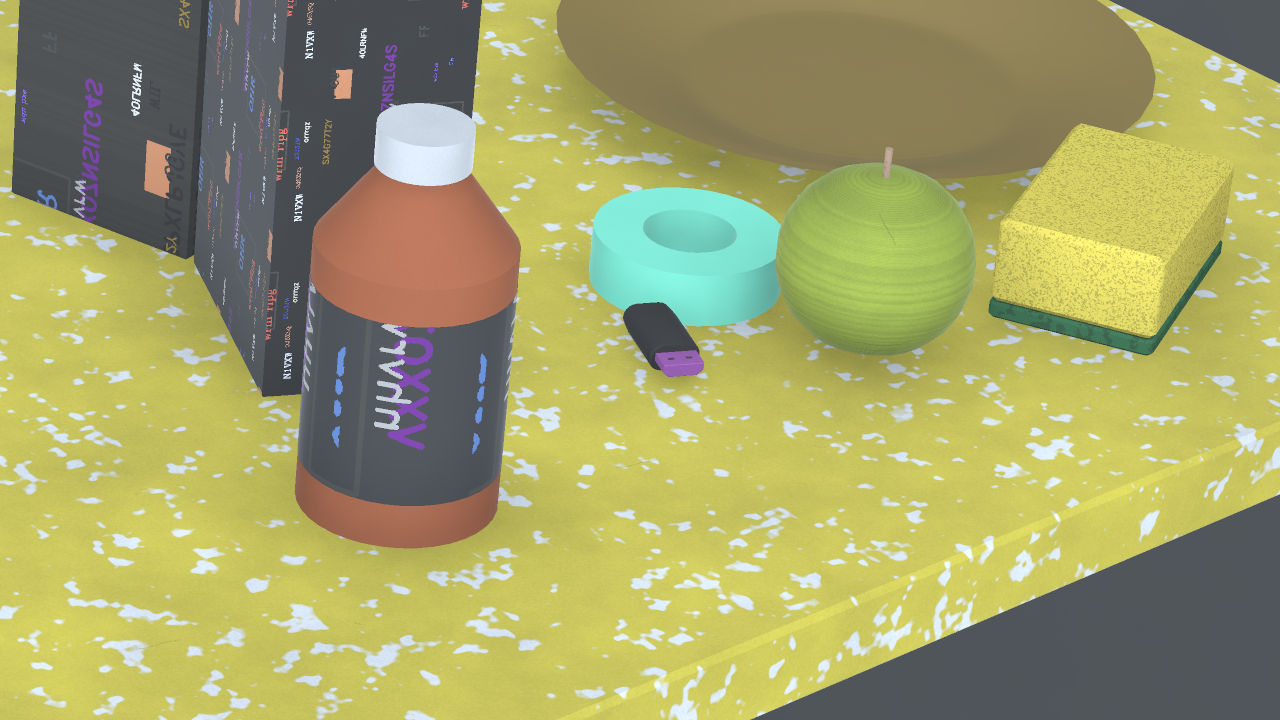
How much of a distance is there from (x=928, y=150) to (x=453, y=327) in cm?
35.2

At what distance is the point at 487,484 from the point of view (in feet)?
5.48

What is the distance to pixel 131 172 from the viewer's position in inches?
71.47

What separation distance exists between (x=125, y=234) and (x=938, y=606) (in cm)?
32.2

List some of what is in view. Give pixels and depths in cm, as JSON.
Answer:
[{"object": "plate", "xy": [867, 76], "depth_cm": 198.6}]

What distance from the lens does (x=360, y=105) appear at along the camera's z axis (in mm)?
1697

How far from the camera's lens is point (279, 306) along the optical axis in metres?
1.72

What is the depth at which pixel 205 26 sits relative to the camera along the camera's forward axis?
1.78 m

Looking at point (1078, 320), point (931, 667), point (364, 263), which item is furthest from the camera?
point (931, 667)

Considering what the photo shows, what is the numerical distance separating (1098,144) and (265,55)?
1.073 feet

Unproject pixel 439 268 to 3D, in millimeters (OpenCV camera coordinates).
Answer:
(-60, -27, 1621)

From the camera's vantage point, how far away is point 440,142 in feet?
5.31

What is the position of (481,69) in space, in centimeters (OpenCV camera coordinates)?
(-5.8, -10.6, 197.1)

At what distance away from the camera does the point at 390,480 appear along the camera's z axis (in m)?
1.65

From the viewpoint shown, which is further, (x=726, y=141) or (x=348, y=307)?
(x=726, y=141)

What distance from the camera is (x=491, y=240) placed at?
1.63 m

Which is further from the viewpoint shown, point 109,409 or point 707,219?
point 707,219

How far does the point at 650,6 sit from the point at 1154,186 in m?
0.24
